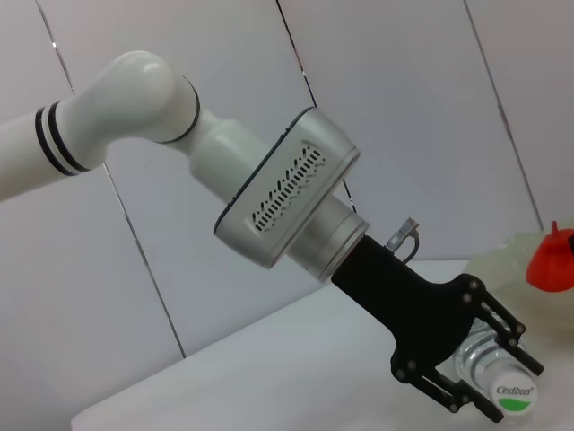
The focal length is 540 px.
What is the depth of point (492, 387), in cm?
38.1
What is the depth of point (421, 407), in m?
0.456
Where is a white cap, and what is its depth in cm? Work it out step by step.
Pixel: (513, 391)
Edge pixels: (491, 400), (529, 374)
Apparent size = √((529 - 491)² + (400 - 374)²) = 46 px
True size ≈ 3.2 cm
Distance from the camera = focal length × true size / apparent size = 540 × 3.2 / 46 = 37.6 cm
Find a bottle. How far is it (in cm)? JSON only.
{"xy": [485, 365], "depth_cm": 39.9}
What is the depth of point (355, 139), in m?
0.971
